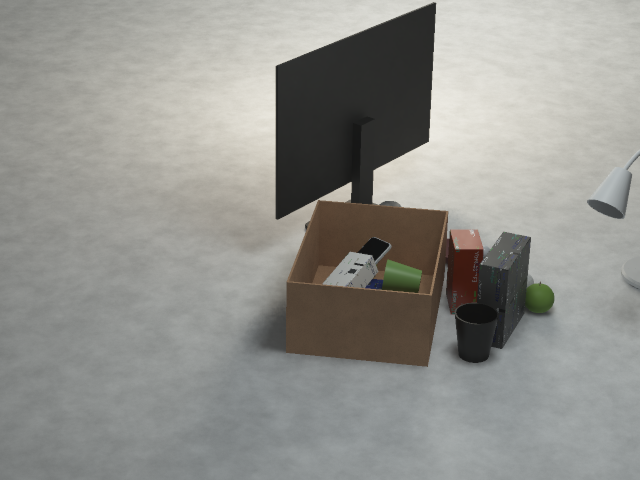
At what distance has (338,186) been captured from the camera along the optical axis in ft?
11.524

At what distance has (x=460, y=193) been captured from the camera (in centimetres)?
379.4

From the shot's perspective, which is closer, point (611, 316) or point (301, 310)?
point (301, 310)

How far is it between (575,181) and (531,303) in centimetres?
75.3

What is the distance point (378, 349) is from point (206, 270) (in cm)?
55.2

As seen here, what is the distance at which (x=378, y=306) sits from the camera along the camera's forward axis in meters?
2.988

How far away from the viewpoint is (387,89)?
3.554 m

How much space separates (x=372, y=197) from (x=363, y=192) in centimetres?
4.6

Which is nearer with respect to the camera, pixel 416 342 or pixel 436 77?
pixel 416 342

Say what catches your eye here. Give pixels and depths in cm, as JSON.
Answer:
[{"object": "cup", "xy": [401, 278], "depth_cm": 311.7}]

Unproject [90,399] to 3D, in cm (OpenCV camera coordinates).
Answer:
(-45.7, 31.8, 290.6)

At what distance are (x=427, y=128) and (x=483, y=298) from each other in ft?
2.637

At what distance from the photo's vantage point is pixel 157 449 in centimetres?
275.7

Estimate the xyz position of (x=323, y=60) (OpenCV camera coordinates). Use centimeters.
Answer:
(0.8, -40.8, 331.3)

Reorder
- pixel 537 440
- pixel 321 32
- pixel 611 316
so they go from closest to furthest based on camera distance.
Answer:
pixel 537 440 < pixel 611 316 < pixel 321 32

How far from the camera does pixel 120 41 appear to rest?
4809mm

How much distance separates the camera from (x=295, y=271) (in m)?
3.077

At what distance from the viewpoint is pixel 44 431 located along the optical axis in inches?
110.42
